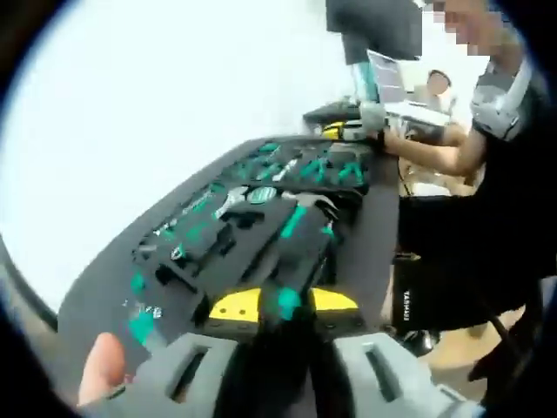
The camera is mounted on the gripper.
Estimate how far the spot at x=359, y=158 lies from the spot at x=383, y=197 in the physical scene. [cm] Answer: 14.2
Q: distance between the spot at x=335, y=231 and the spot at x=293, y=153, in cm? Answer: 32.8
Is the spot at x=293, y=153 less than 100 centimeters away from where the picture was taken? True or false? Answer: true
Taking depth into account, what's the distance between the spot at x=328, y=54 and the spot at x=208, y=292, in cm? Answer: 241.5
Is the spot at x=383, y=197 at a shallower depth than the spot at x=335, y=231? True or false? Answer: false
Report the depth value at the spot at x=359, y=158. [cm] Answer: 39.6
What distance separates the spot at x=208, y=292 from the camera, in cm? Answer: 18.2
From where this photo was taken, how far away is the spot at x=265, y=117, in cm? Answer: 97.1
